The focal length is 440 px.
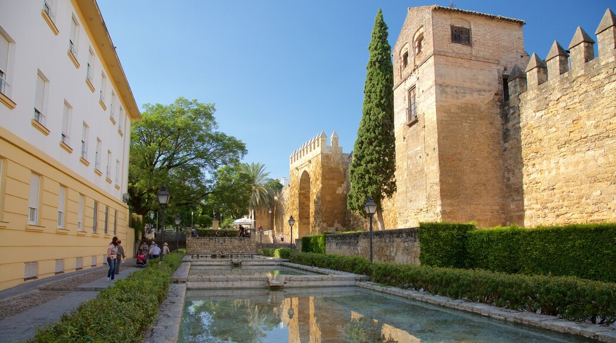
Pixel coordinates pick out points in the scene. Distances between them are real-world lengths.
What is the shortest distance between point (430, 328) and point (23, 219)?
7923 millimetres

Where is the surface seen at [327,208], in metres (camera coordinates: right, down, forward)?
(1.60, 2.98, 35.00)

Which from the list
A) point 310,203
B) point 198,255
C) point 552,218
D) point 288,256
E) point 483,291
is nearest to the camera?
point 483,291

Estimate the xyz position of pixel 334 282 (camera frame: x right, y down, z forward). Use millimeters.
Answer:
(728, 3066, 12008)

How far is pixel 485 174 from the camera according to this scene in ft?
52.2

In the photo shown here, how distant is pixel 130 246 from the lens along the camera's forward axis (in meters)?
23.2

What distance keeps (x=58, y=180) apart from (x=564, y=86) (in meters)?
14.7

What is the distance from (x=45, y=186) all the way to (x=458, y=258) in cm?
1143

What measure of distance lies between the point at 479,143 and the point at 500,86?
250cm

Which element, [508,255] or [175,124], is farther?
[175,124]

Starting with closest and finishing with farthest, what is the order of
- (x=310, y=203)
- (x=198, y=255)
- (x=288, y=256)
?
(x=288, y=256) → (x=198, y=255) → (x=310, y=203)

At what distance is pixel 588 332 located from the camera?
215 inches

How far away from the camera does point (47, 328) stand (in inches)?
140

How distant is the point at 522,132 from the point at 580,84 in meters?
2.69

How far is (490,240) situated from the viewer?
482 inches

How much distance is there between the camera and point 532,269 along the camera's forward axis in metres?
10.7

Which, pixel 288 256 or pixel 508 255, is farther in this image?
pixel 288 256

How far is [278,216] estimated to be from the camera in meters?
48.2

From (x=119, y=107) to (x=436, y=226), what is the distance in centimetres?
1518

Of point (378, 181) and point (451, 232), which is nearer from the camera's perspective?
point (451, 232)

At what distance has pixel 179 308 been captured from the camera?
696 cm

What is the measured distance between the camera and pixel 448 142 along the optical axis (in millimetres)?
15703

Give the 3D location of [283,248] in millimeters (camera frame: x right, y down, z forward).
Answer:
(-1469, 4620, 26000)
